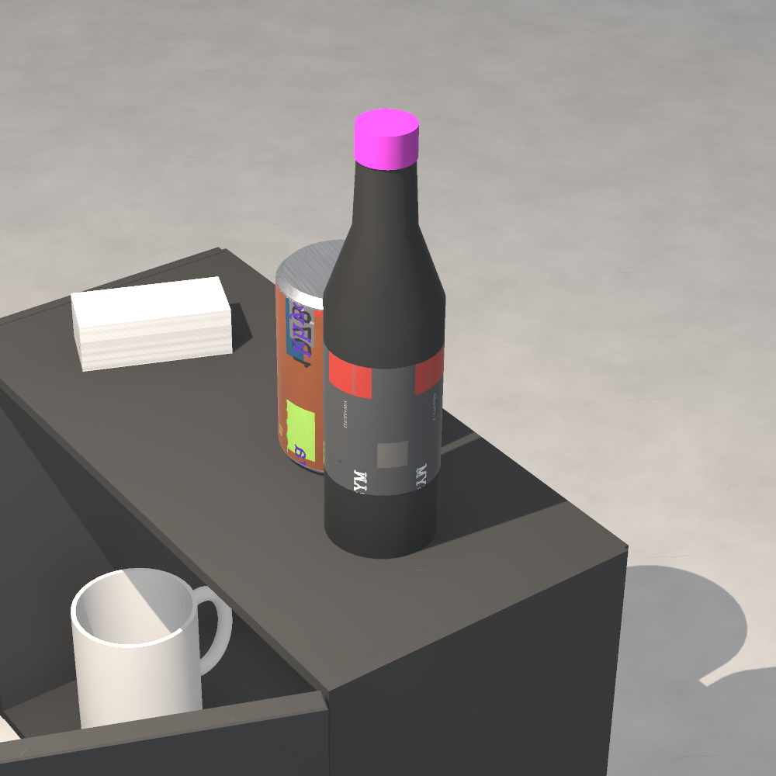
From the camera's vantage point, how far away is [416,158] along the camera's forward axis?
3.093 feet

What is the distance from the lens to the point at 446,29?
94.10 inches

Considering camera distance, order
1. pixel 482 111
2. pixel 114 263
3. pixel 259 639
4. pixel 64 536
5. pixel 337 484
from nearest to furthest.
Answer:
pixel 337 484 < pixel 64 536 < pixel 259 639 < pixel 114 263 < pixel 482 111

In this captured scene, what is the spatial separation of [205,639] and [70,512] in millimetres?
167

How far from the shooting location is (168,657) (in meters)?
1.29

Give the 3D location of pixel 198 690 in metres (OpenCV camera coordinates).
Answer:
(-0.125, 0.199, 1.332)

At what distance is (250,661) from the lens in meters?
1.42

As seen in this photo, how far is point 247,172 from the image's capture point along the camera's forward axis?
6.796ft

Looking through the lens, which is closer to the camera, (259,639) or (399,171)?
(399,171)

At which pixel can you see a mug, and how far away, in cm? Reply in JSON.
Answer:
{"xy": [147, 666], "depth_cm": 128.2}

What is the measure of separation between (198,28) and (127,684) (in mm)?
1257

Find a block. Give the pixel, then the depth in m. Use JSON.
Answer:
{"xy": [151, 323], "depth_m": 1.180}

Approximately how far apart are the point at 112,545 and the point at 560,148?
91.7 cm

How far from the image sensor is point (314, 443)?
1087 millimetres

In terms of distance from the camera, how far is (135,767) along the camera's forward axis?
93.2 cm

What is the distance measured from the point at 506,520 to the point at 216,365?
0.728ft

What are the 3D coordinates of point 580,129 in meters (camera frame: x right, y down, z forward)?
(0.205, -0.276, 2.166)

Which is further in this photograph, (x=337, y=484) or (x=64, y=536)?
(x=64, y=536)

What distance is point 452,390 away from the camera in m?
1.73
